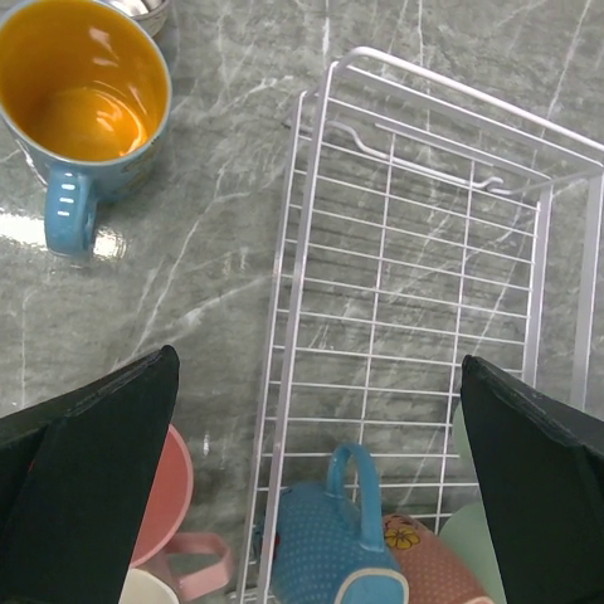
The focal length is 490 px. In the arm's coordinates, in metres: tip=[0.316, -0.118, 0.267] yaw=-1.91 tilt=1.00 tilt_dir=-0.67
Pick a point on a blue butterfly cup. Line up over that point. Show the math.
Blue butterfly cup: pixel (332, 559)
Where the gripper would land: (182, 338)
Offset right in the image: about 0.069 m
Offset up in the image: about -0.126 m
Image right, in the arm's axes = (cos(yaw), sin(yaw)) = (cos(-1.91), sin(-1.91)) = (-0.333, -0.943)
Image up, in the arm's axes = (-sin(yaw), cos(yaw)) = (0.943, -0.333)
Move = offset right * image right + offset up * image up = 0.069 * (-0.333, -0.943) + (-0.126) * (0.943, -0.333) = (-0.142, -0.023) m
Target = tip + move = (0.316, -0.118) + (-0.142, -0.023) = (0.174, -0.141) m
Distance to move = sqrt((-0.142)^2 + (-0.023)^2) = 0.144 m
Lined up already (within 0.02 m)? 0.144 >= 0.02, so no
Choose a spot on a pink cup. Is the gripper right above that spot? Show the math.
Pink cup: pixel (159, 540)
Where the gripper would land: (182, 338)
Offset right in the image: about -0.028 m
Offset up in the image: about -0.100 m
Image right, in the arm's axes = (cos(yaw), sin(yaw)) = (cos(-1.91), sin(-1.91)) = (-0.333, -0.943)
Image up, in the arm's axes = (-sin(yaw), cos(yaw)) = (0.943, -0.333)
Move = offset right * image right + offset up * image up = -0.028 * (-0.333, -0.943) + (-0.100) * (0.943, -0.333) = (-0.085, 0.060) m
Target = tip + move = (0.316, -0.118) + (-0.085, 0.060) = (0.231, -0.058) m
Distance to move = sqrt((-0.085)^2 + 0.060^2) = 0.104 m
Lined up (within 0.02 m)? 0.104 >= 0.02, so no
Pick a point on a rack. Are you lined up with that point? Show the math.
Rack: pixel (422, 183)
Where the gripper would land: (182, 338)
Offset right in the image: about 0.214 m
Offset up in the image: about 0.147 m
Image right, in the arm's axes = (cos(yaw), sin(yaw)) = (cos(-1.91), sin(-1.91)) = (-0.333, -0.943)
Image up, in the arm's axes = (-sin(yaw), cos(yaw)) = (0.943, -0.333)
Move = offset right * image right + offset up * image up = 0.214 * (-0.333, -0.943) + 0.147 * (0.943, -0.333) = (0.067, -0.251) m
Target = tip + move = (0.316, -0.118) + (0.067, -0.251) = (0.383, -0.369) m
Distance to move = sqrt(0.067^2 + (-0.251)^2) = 0.260 m
Lined up (within 0.02 m)? 0.260 >= 0.02, so no
